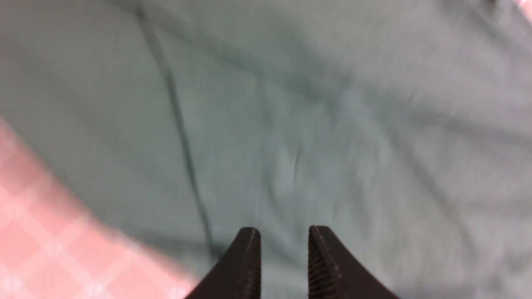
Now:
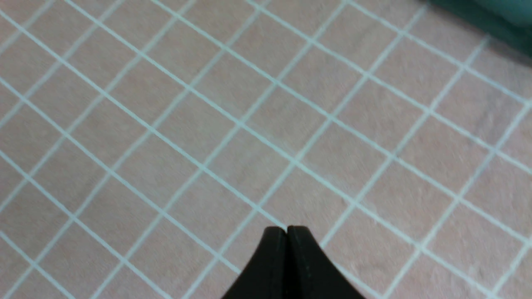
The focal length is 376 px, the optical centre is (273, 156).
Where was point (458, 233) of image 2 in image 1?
hidden
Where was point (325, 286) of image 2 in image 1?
on the gripper
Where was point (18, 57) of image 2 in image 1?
out of view
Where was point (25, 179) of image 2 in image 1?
out of view
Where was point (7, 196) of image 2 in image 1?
out of view
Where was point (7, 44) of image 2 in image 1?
out of view
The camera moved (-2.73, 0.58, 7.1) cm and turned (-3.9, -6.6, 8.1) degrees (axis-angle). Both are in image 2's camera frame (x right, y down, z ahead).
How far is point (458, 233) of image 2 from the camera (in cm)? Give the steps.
In image 1: hidden, so can't triangulate
Depth by eye ≈ 22.9 cm
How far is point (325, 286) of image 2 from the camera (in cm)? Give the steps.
In image 1: it moves with the camera, so can't triangulate
Depth by eye ≈ 8.0 cm
